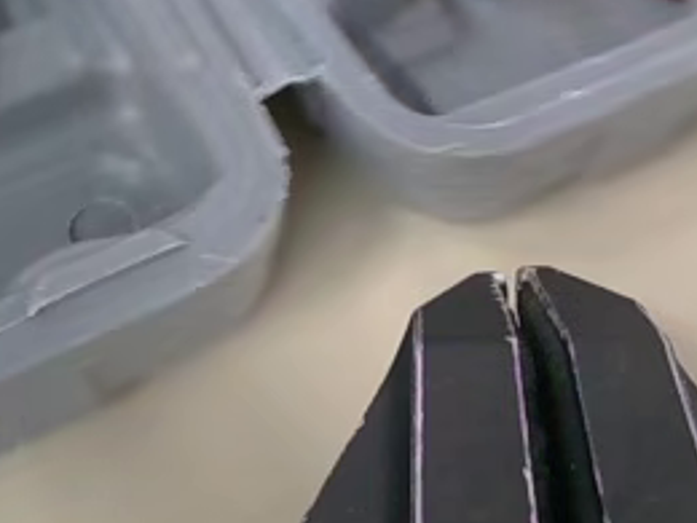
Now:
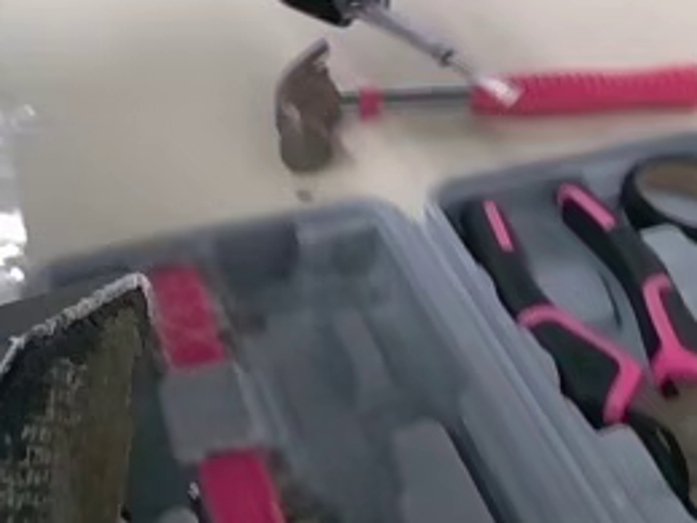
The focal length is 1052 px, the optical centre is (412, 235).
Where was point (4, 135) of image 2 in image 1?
out of view
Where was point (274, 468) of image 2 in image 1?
out of view
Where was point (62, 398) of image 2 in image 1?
out of view
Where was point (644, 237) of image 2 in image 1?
out of view
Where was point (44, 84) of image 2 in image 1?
out of view
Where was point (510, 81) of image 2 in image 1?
out of view
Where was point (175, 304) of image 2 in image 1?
out of view
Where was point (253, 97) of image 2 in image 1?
out of view
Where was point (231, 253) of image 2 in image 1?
out of view
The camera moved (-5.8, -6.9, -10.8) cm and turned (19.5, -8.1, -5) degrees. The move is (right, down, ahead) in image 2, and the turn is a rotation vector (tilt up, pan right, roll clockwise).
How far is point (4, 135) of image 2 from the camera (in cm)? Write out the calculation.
Match in image 1: out of view, so can't triangulate
Estimated depth: about 41.3 cm
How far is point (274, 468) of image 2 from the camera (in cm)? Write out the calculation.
Match in image 1: out of view, so can't triangulate
Estimated depth: about 26.7 cm
